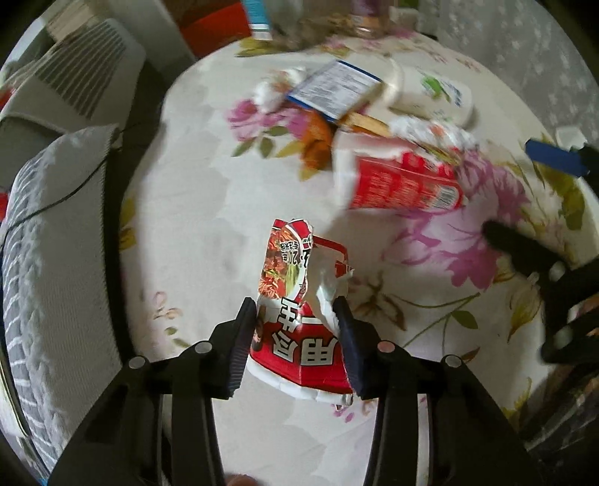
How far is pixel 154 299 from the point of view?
0.187 metres

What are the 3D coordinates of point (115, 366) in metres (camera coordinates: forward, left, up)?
(0.146, 0.170, -0.114)

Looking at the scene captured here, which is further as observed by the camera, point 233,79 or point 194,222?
point 233,79

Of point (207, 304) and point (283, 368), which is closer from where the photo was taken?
point (283, 368)

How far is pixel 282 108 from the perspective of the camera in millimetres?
214

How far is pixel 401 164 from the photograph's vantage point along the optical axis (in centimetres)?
14.4

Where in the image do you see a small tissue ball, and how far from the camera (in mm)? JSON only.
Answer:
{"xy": [270, 90], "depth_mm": 189}

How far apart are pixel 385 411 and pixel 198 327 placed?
16.5 centimetres

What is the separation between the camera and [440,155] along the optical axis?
14.7cm

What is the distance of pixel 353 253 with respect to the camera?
165mm

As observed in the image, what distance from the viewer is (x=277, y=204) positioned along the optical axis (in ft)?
0.611

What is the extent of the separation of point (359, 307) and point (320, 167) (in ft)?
0.382

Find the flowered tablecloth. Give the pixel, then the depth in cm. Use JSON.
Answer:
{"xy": [195, 209], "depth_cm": 20.3}

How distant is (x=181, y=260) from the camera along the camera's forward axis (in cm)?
19.2

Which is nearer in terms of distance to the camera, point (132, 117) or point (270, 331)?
point (270, 331)

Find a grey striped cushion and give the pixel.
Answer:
(48, 243)

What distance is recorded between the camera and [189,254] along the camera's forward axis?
0.628 feet

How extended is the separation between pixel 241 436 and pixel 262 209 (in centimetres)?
19.5

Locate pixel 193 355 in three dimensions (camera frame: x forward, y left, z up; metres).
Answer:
(0.068, 0.036, -0.038)

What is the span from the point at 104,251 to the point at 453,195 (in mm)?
334
